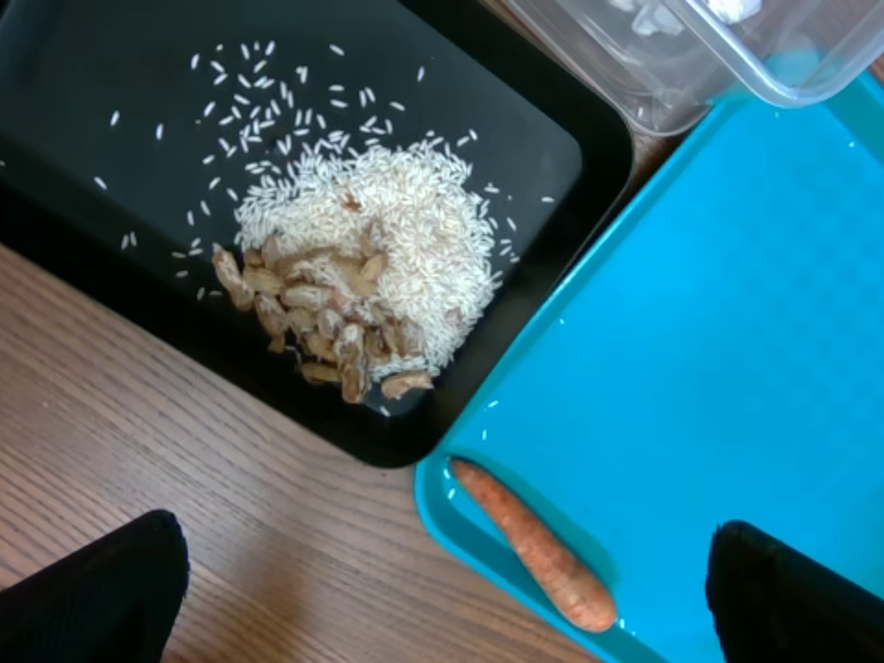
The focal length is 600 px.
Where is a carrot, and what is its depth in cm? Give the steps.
Location: (581, 597)
Edge pixels: (451, 464), (609, 626)
Size in the image = sqrt((609 - 451)^2 + (626 - 464)^2) = 226 px
Real size: about 11.8 cm
Distance from the camera = focal length * real size / size in the image = 600 * 11.8 / 226 = 31.3 cm
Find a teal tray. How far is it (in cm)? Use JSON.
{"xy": [768, 369], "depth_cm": 31.4}
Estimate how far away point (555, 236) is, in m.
0.29
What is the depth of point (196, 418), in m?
0.30
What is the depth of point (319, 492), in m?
0.32
